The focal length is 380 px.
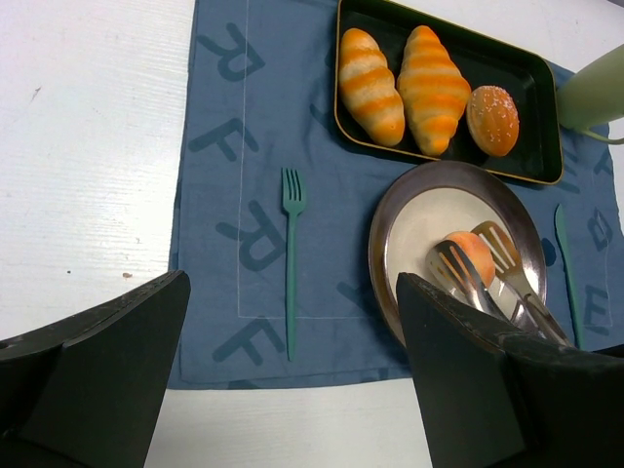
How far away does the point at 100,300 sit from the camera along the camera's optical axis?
0.978 feet

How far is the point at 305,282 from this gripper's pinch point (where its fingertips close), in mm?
207

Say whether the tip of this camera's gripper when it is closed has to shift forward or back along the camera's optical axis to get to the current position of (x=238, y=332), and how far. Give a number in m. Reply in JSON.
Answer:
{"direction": "forward", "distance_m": 0.177}

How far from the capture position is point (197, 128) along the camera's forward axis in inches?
13.55

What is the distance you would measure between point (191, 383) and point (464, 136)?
0.394 metres

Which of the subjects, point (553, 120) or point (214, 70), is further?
point (553, 120)

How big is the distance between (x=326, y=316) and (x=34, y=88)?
313 mm

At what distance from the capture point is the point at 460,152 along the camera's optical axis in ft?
1.459

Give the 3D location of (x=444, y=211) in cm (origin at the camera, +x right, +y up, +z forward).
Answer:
(15.0, 2.9, 41.1)

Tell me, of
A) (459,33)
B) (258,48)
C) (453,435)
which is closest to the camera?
(453,435)

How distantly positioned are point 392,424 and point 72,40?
0.450 metres

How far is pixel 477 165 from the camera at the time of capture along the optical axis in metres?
0.450

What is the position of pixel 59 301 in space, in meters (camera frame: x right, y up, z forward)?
(-0.186, -0.049, 0.289)

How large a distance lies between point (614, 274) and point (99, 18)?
662 mm

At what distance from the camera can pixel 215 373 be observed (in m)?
0.314

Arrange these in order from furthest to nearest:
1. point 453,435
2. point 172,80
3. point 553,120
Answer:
point 553,120, point 172,80, point 453,435

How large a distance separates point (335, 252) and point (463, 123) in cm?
23.4

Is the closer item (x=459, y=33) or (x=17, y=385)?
(x=17, y=385)

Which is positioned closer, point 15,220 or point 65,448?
point 65,448

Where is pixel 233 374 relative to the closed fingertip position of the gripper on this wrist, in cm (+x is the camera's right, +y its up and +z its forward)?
(-5.4, -9.8, 17.0)

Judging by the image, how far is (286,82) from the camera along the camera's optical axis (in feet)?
1.253

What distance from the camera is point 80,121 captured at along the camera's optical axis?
0.315 metres

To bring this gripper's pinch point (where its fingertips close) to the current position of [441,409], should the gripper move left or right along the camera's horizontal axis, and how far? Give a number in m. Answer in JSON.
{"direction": "right", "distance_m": 0.042}

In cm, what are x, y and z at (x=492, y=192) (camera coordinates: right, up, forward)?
(20.8, 5.0, 42.1)

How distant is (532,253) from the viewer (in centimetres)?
42.4

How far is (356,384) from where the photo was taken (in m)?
0.359

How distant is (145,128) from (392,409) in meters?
0.345
